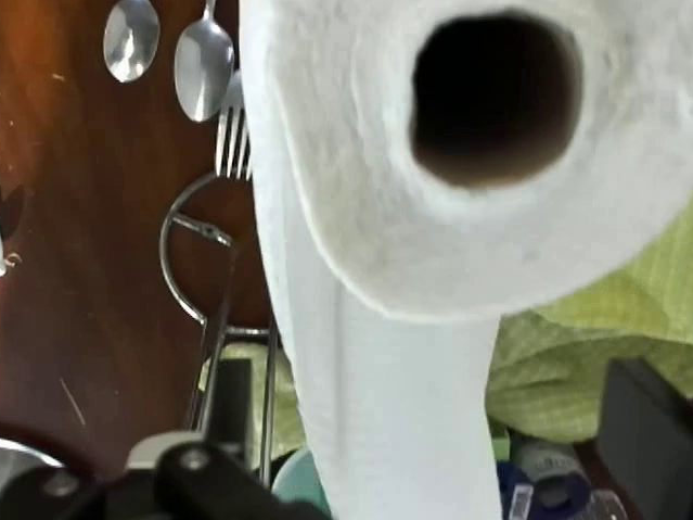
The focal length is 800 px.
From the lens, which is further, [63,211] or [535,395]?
[535,395]

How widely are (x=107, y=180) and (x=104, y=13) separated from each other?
0.100m

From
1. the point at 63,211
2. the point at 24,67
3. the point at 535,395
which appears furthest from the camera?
the point at 535,395

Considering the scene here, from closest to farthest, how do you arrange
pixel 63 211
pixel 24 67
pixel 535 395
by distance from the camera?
pixel 24 67
pixel 63 211
pixel 535 395

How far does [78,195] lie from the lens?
1.613 ft

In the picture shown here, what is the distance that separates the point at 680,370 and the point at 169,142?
1.185 ft

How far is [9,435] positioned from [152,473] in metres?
0.519

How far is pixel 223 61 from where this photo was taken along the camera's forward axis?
447mm

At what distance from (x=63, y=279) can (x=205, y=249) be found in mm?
99

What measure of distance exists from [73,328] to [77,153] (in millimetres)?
128

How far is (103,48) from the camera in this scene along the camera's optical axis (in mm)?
439

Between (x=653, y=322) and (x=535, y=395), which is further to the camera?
(x=535, y=395)

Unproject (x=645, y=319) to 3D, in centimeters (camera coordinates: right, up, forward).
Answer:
(18.1, -3.7, 49.8)

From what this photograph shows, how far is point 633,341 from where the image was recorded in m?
0.540

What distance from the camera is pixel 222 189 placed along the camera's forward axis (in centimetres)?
49.6

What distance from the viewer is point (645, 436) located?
5.93 inches

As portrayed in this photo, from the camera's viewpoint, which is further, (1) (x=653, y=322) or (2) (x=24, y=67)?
(1) (x=653, y=322)

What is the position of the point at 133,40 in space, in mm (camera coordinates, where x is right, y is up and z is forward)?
(-116, 119, 432)

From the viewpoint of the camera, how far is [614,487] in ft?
2.069

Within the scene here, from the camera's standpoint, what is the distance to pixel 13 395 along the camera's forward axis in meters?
0.559

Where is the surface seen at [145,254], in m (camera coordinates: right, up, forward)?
(-0.132, 0.004, 0.514)

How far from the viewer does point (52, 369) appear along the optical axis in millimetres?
551
